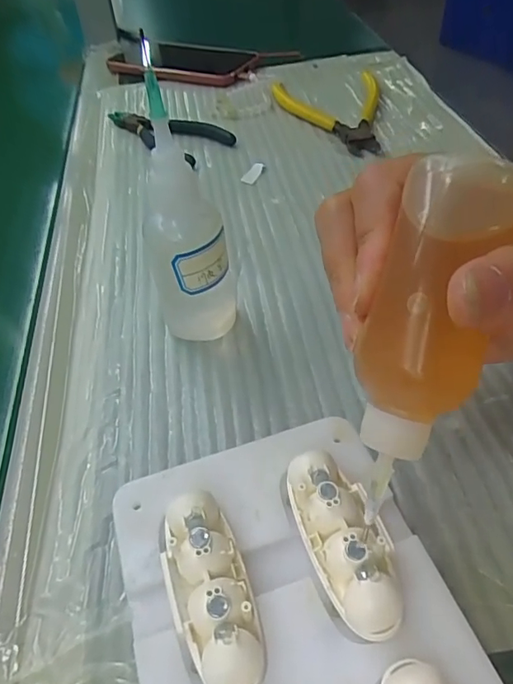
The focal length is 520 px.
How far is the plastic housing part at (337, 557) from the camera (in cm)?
17.2
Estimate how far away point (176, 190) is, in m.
0.221
